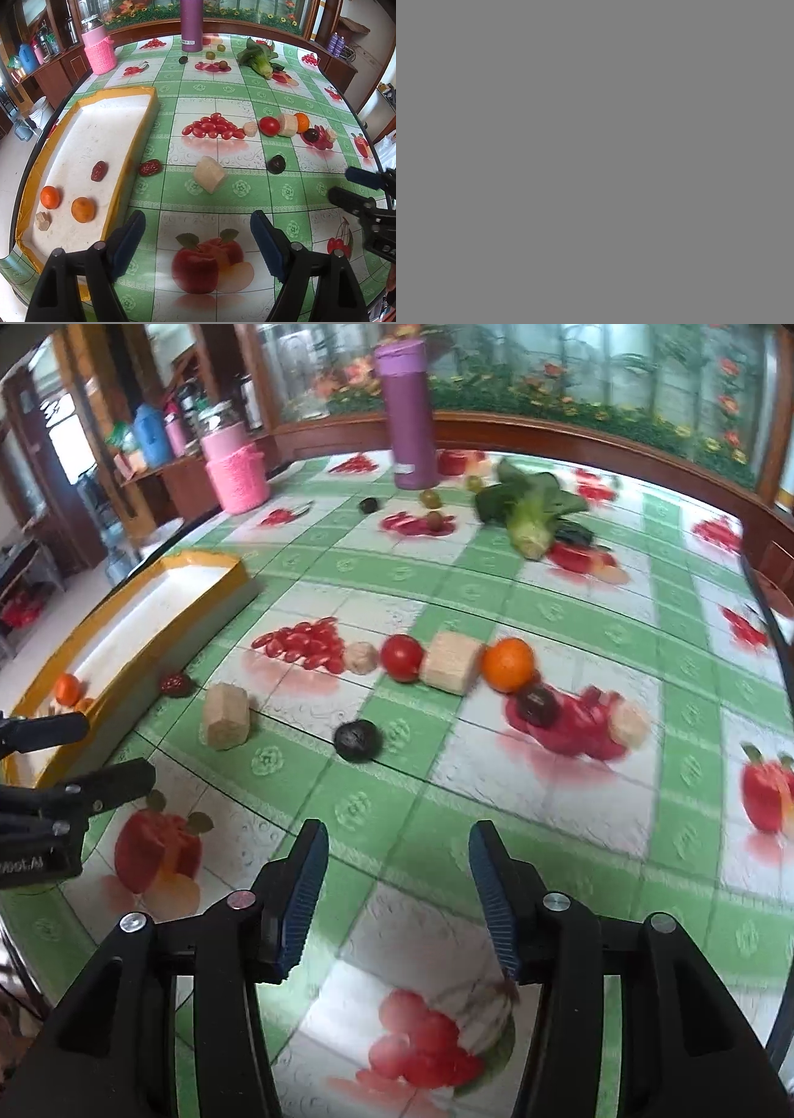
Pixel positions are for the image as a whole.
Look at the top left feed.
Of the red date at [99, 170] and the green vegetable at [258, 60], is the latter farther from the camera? yes
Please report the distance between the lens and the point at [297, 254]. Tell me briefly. Around 2.4 inches.
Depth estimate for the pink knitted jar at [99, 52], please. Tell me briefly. 11.7 inches.
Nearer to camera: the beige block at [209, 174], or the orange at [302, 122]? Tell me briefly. The beige block.
